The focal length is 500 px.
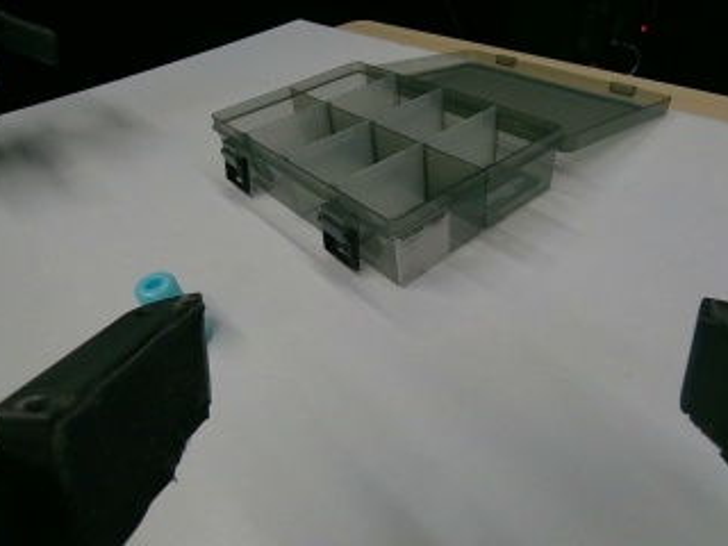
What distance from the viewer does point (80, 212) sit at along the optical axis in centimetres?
36.0

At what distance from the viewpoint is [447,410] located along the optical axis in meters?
0.193

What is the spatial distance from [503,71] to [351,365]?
1.100 ft

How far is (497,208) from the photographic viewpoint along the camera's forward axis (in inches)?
10.65

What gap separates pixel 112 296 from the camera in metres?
0.283

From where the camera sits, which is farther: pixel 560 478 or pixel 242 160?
pixel 242 160

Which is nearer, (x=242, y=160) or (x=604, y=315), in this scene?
(x=604, y=315)

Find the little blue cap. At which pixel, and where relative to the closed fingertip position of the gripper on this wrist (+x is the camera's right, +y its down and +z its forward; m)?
(158, 285), offset (-0.107, -0.001, 0.115)

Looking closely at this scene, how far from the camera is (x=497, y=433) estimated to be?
182 millimetres

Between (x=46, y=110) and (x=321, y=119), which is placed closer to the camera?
(x=321, y=119)

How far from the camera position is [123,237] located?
32.7 cm

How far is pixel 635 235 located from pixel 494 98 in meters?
0.194

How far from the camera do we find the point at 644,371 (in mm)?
190

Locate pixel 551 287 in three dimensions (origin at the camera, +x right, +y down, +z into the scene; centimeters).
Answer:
(9.1, 0.7, 23.5)

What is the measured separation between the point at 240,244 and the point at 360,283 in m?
0.087

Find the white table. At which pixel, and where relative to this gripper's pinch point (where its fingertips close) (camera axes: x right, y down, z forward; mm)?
[549,376], offset (60, 36, 85)

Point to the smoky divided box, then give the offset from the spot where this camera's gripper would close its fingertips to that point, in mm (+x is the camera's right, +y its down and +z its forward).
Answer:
[392, 171], offset (0, -63, 164)

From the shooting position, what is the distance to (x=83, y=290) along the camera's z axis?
29.1 centimetres

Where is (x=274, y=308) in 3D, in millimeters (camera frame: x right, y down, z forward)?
(-45, 18, 254)

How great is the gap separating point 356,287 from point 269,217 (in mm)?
95
